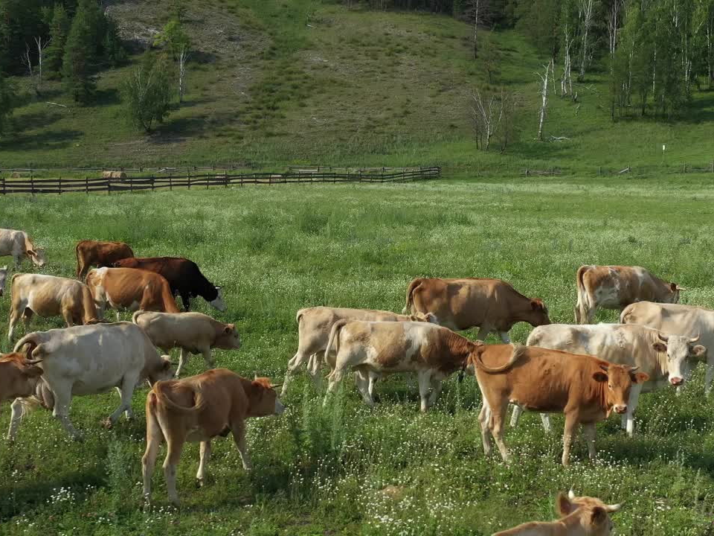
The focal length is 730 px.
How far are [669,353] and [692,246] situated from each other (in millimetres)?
15309

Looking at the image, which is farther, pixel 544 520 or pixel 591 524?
pixel 544 520

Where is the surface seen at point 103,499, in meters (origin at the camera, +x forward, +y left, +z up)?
(7.55, 2.57, -2.34)

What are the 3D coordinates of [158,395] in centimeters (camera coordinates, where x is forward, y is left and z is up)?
(740, 198, -127)

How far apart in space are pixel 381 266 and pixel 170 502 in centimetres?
1309

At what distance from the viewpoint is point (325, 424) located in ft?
27.8

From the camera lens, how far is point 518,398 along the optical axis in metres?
8.43

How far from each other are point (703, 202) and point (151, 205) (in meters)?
29.4

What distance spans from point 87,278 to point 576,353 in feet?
33.0

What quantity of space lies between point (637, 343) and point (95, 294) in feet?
32.8

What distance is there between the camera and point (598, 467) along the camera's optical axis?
801cm

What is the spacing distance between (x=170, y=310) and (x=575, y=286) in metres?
9.75

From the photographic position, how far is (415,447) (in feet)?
28.1

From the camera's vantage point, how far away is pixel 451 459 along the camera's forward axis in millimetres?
8339

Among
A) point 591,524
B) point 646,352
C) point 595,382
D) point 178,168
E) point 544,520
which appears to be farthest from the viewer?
point 178,168

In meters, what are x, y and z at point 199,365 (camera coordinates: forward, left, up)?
(12.03, 2.55, -1.59)

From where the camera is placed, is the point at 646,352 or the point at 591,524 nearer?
the point at 591,524

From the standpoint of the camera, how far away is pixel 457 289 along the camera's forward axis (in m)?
13.1

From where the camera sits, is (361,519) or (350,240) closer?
(361,519)

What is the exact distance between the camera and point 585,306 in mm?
14633

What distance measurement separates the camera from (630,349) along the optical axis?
10.2 meters

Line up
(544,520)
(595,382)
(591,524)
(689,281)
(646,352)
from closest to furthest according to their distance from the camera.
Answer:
1. (591,524)
2. (544,520)
3. (595,382)
4. (646,352)
5. (689,281)

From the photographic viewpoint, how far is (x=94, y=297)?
1423cm
